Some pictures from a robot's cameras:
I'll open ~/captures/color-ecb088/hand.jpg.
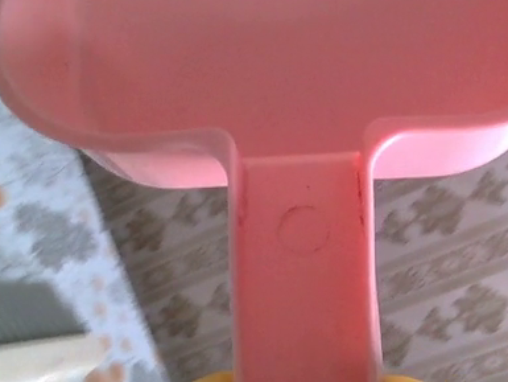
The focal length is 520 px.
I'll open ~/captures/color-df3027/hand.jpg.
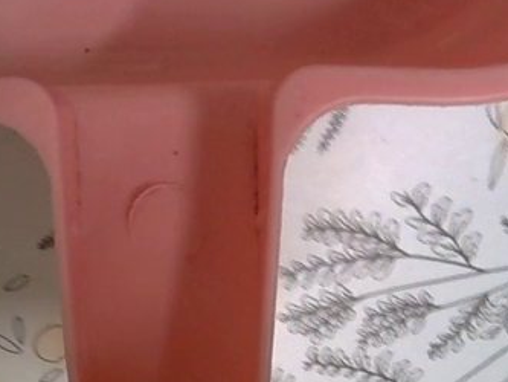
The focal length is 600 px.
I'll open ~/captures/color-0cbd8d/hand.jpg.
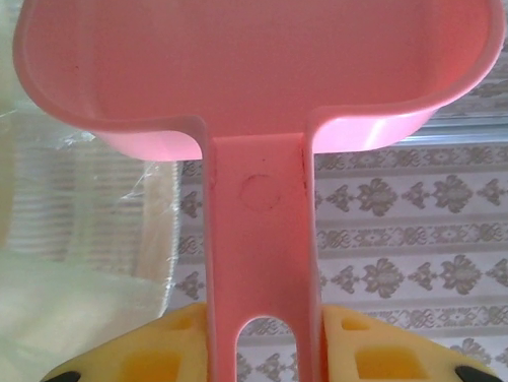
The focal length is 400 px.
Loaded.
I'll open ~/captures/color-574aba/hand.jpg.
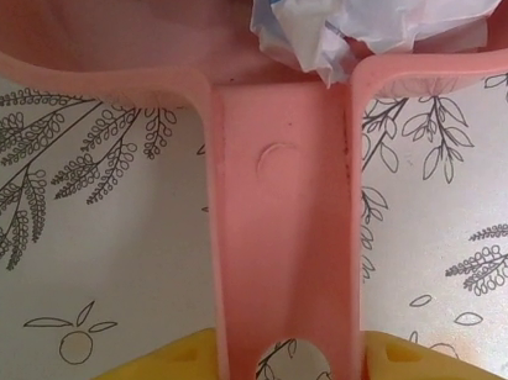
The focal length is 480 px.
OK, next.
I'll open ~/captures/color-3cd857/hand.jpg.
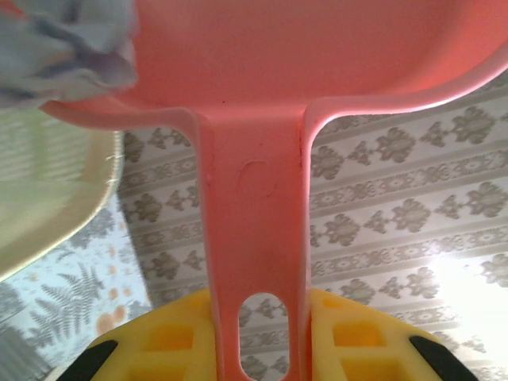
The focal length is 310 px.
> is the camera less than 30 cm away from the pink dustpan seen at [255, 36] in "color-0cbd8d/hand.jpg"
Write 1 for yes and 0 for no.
1
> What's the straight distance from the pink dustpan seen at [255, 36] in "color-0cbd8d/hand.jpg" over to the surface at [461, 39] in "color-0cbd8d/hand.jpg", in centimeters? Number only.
6.5
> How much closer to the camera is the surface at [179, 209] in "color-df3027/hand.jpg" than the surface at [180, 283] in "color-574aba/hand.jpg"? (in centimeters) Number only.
5.1
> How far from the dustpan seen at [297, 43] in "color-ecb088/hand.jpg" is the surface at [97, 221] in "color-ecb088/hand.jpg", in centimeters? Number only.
64.3
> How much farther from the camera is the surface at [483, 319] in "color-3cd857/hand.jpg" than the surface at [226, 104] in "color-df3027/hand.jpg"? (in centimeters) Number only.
53.3
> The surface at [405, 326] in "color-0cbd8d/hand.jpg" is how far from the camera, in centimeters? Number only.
67.4
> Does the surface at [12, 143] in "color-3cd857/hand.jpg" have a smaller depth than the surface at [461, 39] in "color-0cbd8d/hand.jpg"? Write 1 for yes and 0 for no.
0
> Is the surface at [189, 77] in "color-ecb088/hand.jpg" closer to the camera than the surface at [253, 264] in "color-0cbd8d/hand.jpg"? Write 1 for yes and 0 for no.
0
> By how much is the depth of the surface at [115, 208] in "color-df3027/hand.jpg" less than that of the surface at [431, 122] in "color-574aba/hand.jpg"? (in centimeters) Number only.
4.6
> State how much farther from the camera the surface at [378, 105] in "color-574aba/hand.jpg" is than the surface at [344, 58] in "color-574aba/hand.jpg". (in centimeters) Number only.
2.7
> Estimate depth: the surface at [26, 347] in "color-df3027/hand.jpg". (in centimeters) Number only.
11.2
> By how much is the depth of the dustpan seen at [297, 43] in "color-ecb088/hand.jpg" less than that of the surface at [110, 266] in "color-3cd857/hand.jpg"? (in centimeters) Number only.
44.2
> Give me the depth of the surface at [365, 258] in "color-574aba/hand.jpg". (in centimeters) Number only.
11.3
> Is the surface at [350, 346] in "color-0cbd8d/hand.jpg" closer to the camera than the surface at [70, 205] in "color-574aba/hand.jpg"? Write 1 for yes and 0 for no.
1
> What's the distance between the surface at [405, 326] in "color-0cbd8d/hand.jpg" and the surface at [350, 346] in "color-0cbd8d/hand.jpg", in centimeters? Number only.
68.0
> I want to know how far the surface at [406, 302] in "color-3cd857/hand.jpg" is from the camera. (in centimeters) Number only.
62.6
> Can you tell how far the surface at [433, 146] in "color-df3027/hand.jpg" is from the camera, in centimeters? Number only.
11.9
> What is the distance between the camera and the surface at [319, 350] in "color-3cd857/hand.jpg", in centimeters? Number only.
6.0
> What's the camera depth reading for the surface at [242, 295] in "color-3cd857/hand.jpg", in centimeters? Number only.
7.3
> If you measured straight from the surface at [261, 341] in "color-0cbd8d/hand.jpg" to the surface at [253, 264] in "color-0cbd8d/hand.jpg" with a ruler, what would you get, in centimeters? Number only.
63.6
